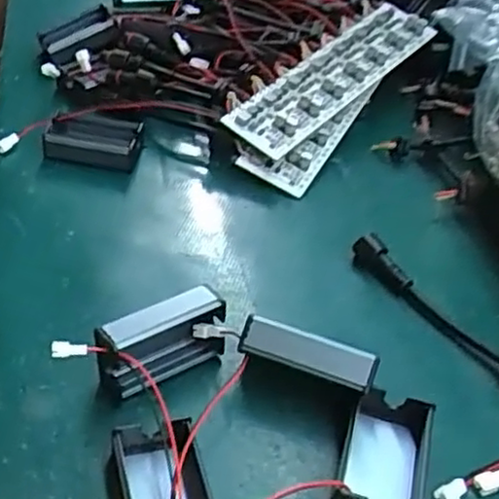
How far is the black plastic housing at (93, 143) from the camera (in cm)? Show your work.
Endpoints: (43, 132), (141, 148)
Physical span ≈ 5.7 cm
Span in pixels = sqrt((141 - 43)^2 + (148 - 132)^2) = 99 px
Focal length ≈ 710 px
Distance = focal length * physical span / span in pixels = 710 * 5.7 / 99 = 40.9 cm
